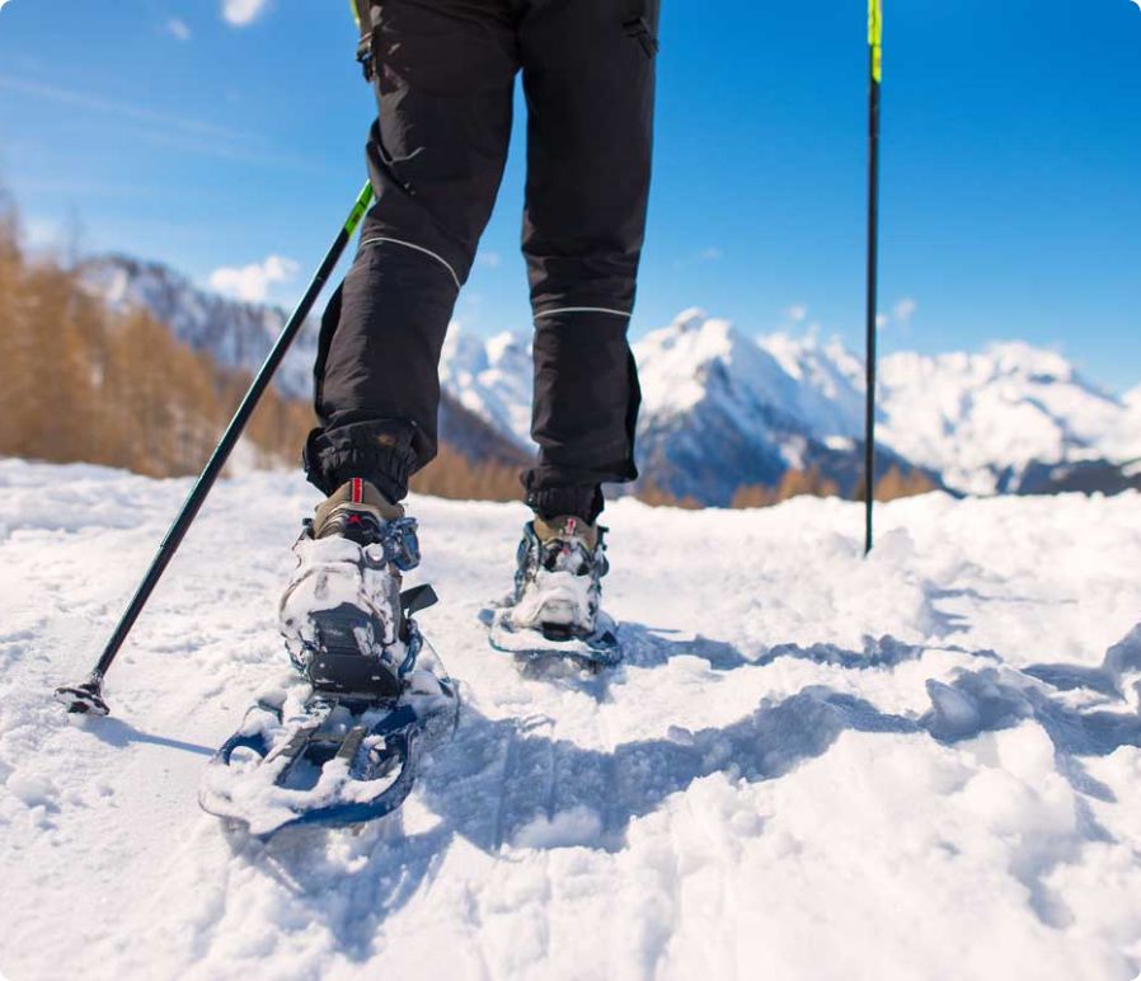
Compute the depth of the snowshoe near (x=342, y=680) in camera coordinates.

30.8 inches.

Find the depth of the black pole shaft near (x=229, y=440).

37.5 inches.

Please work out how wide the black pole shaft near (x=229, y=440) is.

0.5 inches.

